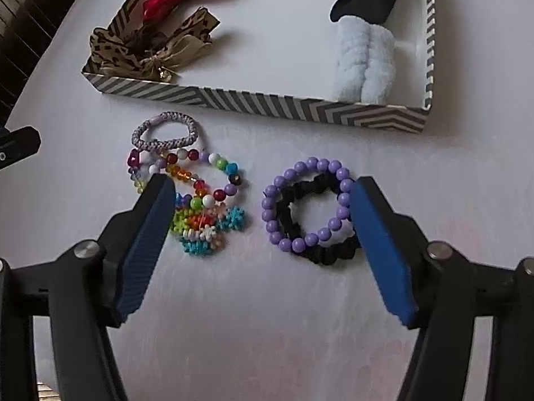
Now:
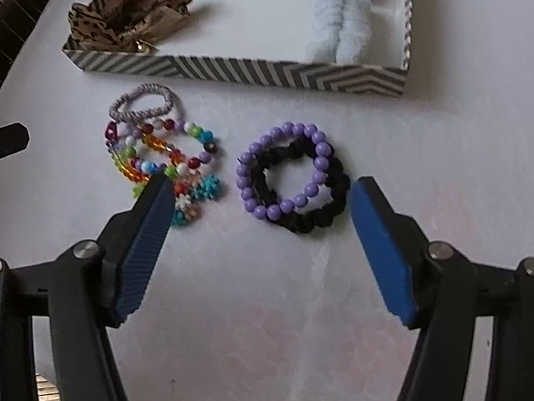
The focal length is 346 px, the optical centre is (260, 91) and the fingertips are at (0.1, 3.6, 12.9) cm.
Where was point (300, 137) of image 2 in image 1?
[325, 172]
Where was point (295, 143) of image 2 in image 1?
[319, 178]
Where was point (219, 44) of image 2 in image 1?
[243, 75]
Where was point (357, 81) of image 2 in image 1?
[380, 119]
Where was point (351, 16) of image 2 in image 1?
[377, 54]
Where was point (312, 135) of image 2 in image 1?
[336, 171]
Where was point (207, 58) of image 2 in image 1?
[233, 92]
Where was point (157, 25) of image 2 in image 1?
[180, 52]
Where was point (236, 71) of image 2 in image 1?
[262, 105]
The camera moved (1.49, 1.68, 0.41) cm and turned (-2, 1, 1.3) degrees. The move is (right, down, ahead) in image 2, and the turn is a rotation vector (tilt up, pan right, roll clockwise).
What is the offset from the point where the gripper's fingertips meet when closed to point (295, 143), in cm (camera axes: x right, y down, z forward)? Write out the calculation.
Match in image 1: (319, 178)
Lens distortion: too large to triangulate
Estimated depth ≈ 23.4 cm
Right of the camera = (x - centre x) × depth / focal length = (295 - 260) × 23.4 / 346 = 2.4 cm
Down from the camera = (y - centre y) × depth / focal length = (143 - 91) × 23.4 / 346 = 3.5 cm
Offset = (right, down, depth) - fingertips = (2.4, 3.5, 23.4) - (0.1, 3.6, 12.9) = (2.3, -0.1, 10.5) cm
Between the fingers? no
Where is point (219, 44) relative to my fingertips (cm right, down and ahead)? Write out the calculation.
Match in image 1: (243, 75)
Lens distortion: small
Corrected for the turn = (243, 75) rotated by (2, -1, -1.3) degrees = (236, 63)
Parallax in y = 63 - 44 = 19 px
Pixels from centre = 63 - 91 = -28 px
Depth = (focal length × move down - pixels from centre × move ahead) / parallax = (346 × 1.68 - (-28) × 0.41) / 19 = (581.28 - (-11.48)) / 19 = 592.76 / 19 = 31.2 cm
Right of the camera = (x - centre x) × depth / focal length = (219 - 260) × 31.2 / 346 = -3.7 cm
Down from the camera = (y - centre y) × depth / focal length = (44 - 91) × 31.2 / 346 = -4.2 cm
Offset = (right, down, depth) - fingertips = (-3.7, -4.2, 31.2) - (0.1, 3.6, 12.9) = (-3.8, -7.8, 18.3) cm
Between the fingers? no
